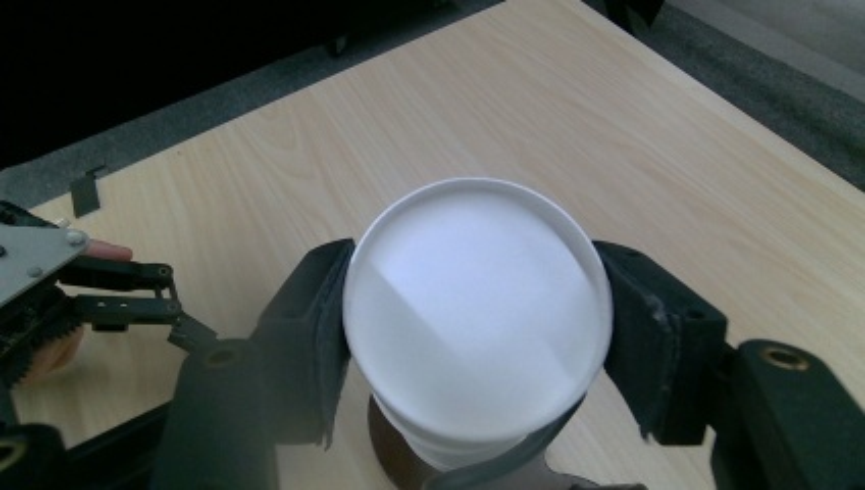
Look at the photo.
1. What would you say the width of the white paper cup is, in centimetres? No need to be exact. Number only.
5
